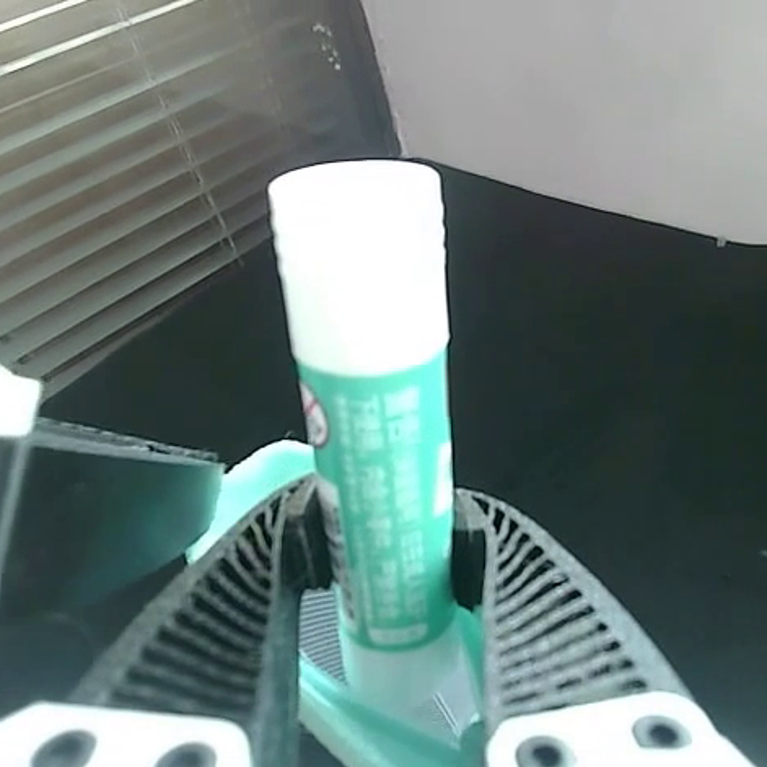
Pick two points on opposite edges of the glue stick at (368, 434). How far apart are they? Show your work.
Physical size ≈ 2.1 cm
Edges: (309, 441), (449, 426)
Size in the image = √((449 − 309)² + (441 − 426)²) = 141 px
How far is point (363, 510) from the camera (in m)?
0.110
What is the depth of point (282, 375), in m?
0.489
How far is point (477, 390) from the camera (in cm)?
42.9
